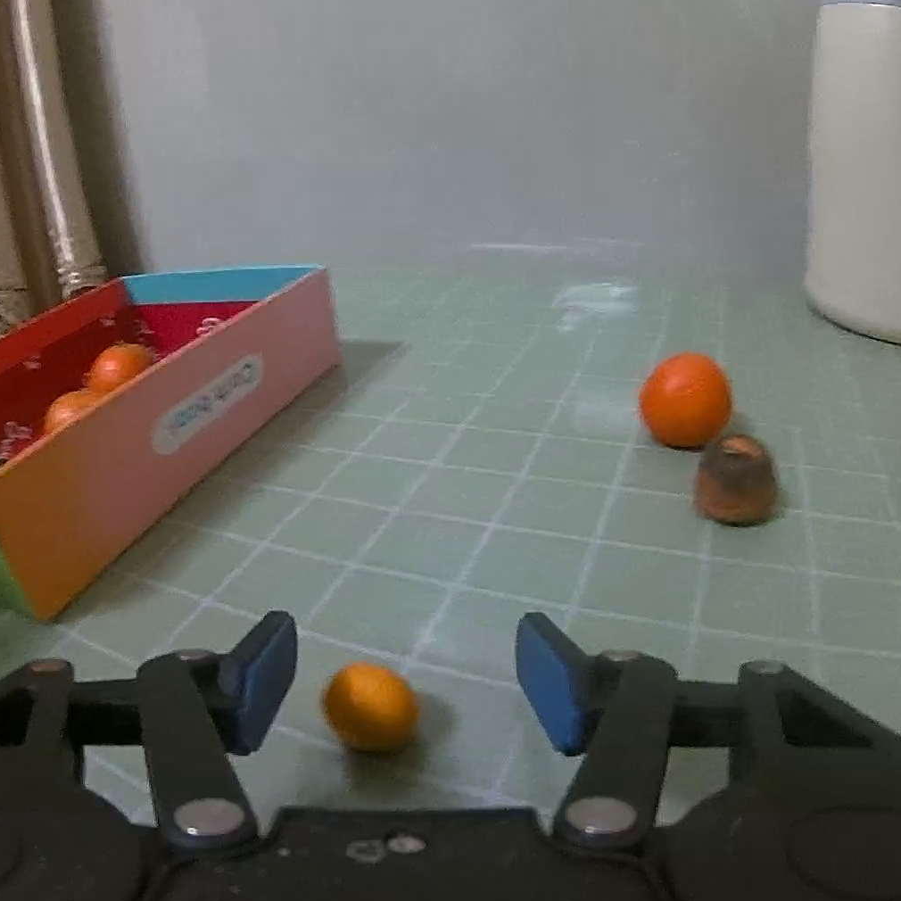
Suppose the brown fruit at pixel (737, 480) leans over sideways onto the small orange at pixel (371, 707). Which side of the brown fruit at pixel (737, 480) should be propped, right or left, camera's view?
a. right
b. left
b
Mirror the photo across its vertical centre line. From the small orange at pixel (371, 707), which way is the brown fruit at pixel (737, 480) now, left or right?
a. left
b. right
a
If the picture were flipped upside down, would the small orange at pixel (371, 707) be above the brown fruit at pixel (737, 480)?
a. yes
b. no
a
